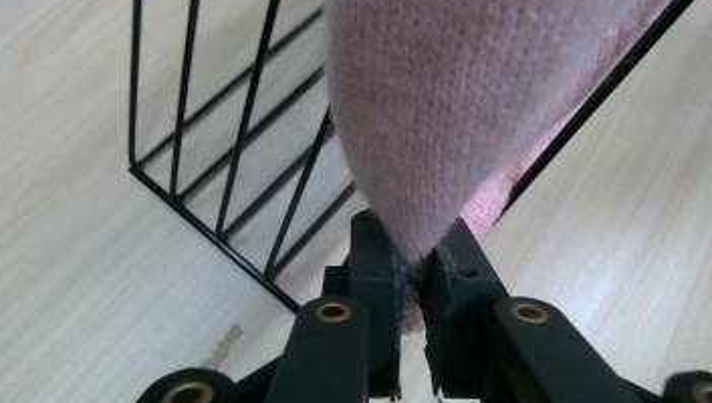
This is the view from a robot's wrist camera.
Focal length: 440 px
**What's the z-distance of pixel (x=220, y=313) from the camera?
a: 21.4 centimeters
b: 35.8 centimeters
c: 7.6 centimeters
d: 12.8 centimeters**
a

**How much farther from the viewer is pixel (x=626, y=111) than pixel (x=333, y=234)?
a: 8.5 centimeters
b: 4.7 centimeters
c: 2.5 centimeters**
b

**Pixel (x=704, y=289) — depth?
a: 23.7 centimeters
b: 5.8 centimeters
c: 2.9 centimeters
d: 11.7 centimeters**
a

